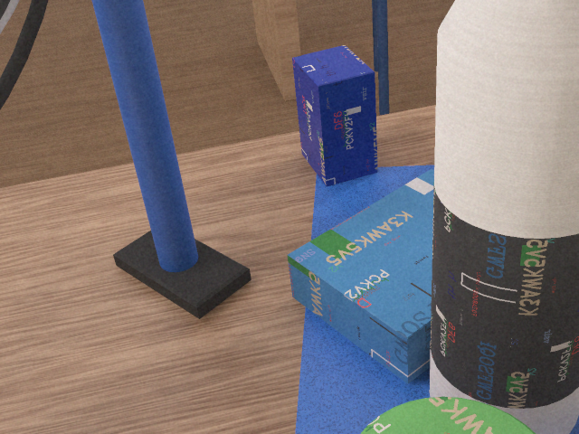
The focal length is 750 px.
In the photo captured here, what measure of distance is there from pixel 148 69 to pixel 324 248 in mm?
168

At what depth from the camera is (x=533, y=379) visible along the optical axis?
15.19 inches

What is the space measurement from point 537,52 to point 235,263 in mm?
319

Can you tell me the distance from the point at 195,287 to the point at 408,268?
6.05 inches

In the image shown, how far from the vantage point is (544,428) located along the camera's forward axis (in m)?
0.411

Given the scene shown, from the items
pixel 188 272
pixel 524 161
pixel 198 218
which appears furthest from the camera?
pixel 198 218

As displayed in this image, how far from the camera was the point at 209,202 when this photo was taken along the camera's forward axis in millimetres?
653

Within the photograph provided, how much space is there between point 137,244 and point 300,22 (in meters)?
2.363

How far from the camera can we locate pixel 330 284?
0.492 m

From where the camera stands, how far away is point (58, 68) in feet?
8.840

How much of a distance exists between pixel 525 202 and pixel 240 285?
10.87 inches

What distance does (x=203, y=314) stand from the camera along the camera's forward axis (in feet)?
1.754

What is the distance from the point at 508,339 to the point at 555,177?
97 millimetres

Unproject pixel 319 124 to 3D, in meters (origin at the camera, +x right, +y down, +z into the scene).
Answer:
(0.025, -0.076, 0.621)

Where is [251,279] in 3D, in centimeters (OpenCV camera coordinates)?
(-2.9, 4.7, 56.2)

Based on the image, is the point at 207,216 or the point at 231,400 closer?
the point at 231,400

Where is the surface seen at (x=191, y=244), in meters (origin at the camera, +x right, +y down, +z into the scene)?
(-0.072, 0.020, 0.553)

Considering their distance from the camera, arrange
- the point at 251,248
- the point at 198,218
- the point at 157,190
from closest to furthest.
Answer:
the point at 157,190 < the point at 251,248 < the point at 198,218

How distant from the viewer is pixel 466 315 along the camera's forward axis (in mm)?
378

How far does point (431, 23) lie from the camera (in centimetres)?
270.1

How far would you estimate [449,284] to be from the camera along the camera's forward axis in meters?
0.379

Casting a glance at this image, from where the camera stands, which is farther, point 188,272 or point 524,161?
point 188,272

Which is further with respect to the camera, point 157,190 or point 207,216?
point 207,216
